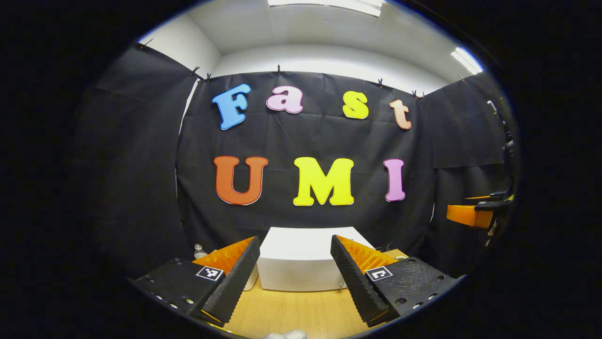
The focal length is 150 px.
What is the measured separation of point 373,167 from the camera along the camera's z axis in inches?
31.84

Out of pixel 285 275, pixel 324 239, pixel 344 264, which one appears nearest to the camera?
pixel 344 264

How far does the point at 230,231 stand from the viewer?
2.273 feet

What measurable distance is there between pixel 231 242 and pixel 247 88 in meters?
1.045

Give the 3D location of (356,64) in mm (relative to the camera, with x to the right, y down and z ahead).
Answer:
(460, -1001, 868)

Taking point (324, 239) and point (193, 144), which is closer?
point (324, 239)

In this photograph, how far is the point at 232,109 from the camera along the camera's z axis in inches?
29.63

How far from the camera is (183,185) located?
656 mm

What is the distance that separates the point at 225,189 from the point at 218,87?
0.767 metres

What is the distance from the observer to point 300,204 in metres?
0.763

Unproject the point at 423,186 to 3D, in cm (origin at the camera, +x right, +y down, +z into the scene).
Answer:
(87.1, 11.4, 79.0)

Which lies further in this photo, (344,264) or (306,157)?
(306,157)

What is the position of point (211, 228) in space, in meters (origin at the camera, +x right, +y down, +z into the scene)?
(-0.495, 0.358, 0.677)

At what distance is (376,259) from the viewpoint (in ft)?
0.258

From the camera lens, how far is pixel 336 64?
33.30 inches

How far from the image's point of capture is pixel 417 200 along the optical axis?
0.786 metres

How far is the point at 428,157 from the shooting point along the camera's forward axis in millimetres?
806

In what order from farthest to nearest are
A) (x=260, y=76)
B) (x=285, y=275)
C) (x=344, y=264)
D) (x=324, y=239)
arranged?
(x=260, y=76) → (x=324, y=239) → (x=285, y=275) → (x=344, y=264)

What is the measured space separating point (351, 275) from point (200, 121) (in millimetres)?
1003

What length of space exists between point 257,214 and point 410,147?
107.2 centimetres

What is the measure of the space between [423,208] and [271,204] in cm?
103.5

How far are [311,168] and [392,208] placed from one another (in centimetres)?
57.7
